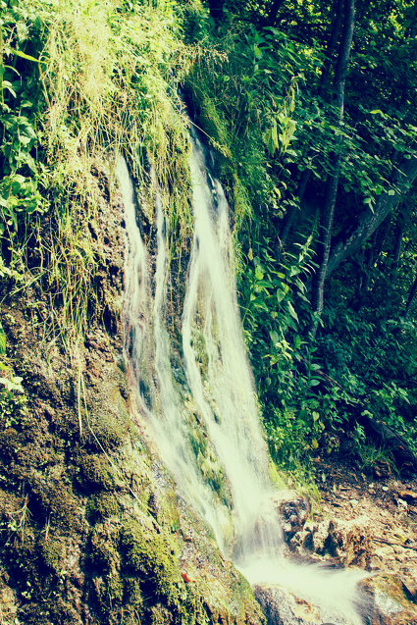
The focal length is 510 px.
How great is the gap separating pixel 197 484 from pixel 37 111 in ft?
8.12

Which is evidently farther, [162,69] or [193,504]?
[162,69]

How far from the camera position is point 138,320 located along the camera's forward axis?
3.31 metres

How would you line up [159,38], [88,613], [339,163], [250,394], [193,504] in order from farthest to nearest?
1. [339,163]
2. [250,394]
3. [159,38]
4. [193,504]
5. [88,613]

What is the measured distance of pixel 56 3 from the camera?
2630 millimetres

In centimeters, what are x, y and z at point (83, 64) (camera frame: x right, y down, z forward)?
(-71, -142, 288)

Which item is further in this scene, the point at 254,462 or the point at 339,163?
the point at 339,163

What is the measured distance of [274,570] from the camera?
12.6ft

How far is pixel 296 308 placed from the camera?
601 cm

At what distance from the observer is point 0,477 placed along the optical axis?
249cm

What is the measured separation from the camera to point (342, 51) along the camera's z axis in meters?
5.77

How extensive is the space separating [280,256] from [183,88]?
6.66ft

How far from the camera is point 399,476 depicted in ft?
19.0

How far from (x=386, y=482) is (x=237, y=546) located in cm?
261

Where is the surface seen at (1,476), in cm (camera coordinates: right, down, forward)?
(-98, 78, 249)

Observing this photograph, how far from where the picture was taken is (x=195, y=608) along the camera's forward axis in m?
2.74

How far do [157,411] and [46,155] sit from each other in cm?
167

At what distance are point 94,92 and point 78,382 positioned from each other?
5.45 feet

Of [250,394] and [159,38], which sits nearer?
[159,38]

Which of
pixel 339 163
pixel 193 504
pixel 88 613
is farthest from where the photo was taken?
pixel 339 163

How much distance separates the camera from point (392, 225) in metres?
7.74

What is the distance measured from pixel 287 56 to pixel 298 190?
58.3 inches

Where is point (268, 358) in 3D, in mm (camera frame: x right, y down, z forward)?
(604, 462, 5160)
